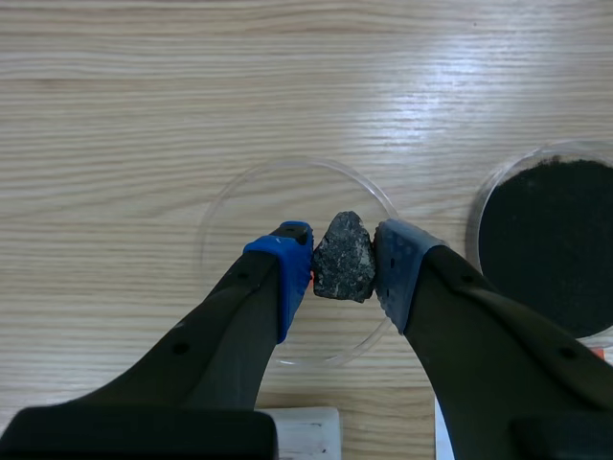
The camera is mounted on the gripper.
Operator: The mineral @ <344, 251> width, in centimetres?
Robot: The mineral @ <344, 251>: about 2.2 centimetres.
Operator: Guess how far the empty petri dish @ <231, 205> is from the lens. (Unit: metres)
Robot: That's 0.170 metres.
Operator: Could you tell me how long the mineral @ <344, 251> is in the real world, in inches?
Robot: About 1.3 inches.
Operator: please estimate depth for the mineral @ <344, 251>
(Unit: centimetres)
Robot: Around 13.4 centimetres.
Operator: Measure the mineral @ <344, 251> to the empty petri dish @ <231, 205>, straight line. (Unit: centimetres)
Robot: About 6.3 centimetres.
